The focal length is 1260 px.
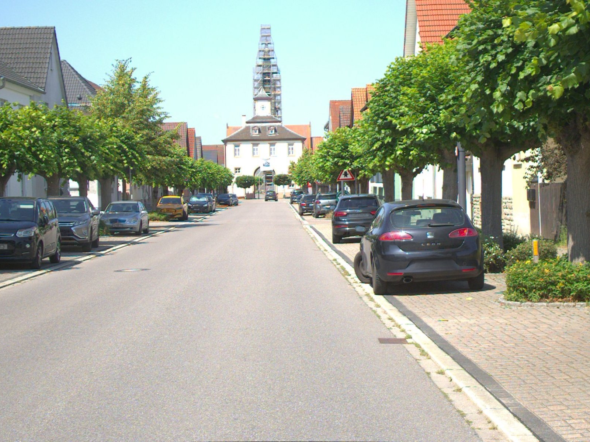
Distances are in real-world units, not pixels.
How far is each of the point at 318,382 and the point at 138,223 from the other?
41277 mm

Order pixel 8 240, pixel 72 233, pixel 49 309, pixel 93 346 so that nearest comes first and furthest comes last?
pixel 93 346 → pixel 49 309 → pixel 8 240 → pixel 72 233

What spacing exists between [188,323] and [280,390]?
5.29 meters

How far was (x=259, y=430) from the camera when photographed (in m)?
8.45

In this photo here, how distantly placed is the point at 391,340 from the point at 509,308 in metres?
3.55

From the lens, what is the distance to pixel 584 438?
8.10m

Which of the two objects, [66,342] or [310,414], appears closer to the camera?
[310,414]

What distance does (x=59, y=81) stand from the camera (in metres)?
59.4

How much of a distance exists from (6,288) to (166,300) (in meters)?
5.25

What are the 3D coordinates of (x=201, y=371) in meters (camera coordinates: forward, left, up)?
(11.09, 0.82, -1.31)

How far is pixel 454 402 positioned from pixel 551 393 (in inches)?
31.3

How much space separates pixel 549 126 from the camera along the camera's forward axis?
18.7 metres

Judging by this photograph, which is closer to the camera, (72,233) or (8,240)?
(8,240)

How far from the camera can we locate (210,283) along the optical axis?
72.5 ft

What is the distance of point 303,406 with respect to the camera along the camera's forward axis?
929 centimetres

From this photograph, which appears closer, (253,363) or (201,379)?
(201,379)

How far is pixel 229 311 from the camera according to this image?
16963 mm

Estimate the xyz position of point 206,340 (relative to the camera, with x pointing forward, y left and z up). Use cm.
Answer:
(1347, 94, -126)

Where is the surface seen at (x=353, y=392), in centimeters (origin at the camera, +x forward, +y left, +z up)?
(1007, -47, -136)

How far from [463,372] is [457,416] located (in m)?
2.17

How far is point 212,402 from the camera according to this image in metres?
9.46

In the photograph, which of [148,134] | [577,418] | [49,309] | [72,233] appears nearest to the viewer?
[577,418]

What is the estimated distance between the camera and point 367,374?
11069 mm
